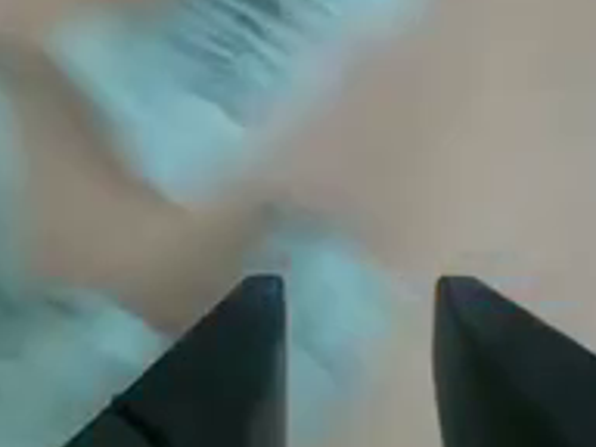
How far is the point at (523, 48) from the point at (333, 23) (metres)? -> About 0.038m
How far is the point at (401, 246) from the point at (578, 94) (metres)? -> About 0.046m
How far is the point at (547, 116) from the point at (346, 26) (metres)? -> About 0.041m
How far away does the point at (346, 26) sit from the point where this was shot (metres)? -> About 0.173m
What's the camera depth reading for the point at (333, 23) (metres)? -> About 0.170m
Let me know the depth of the point at (85, 150). (Unit: metres) -> About 0.162m
